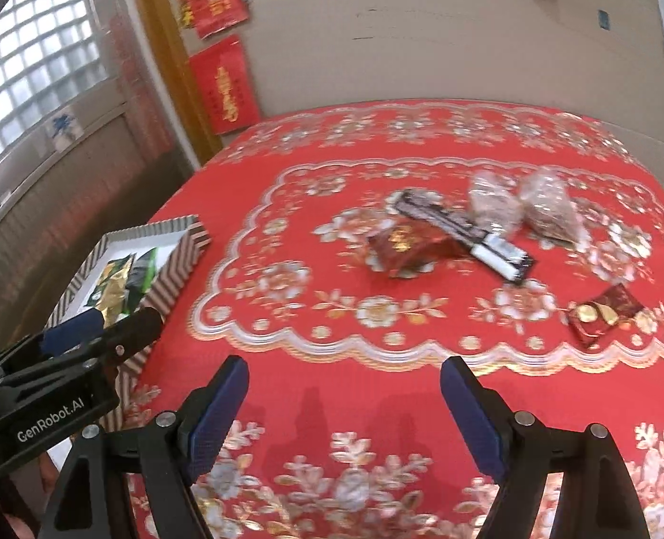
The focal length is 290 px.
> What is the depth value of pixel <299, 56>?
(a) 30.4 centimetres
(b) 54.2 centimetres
(b)
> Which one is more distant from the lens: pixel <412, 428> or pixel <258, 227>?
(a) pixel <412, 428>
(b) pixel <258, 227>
(b)
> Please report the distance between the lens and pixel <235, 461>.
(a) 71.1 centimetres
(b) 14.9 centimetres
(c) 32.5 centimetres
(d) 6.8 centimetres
(b)
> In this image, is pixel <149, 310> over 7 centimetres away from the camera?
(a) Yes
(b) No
(a)
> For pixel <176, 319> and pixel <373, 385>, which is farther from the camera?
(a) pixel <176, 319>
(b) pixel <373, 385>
(a)
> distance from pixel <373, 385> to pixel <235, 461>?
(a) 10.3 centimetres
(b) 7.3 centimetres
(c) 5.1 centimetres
(a)
